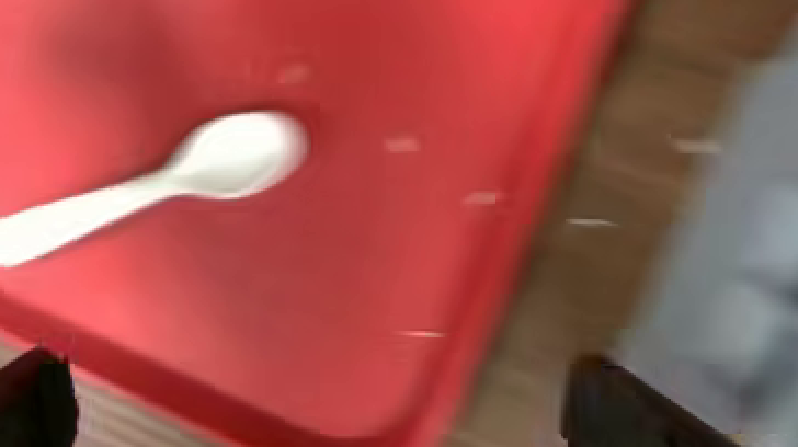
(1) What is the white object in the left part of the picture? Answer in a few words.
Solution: A white spoon
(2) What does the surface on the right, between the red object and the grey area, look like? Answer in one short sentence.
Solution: It is a brown surface that looks like wood.
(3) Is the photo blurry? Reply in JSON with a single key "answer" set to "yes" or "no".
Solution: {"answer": "yes"}
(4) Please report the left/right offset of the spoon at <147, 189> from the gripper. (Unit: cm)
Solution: left: 7.0 cm
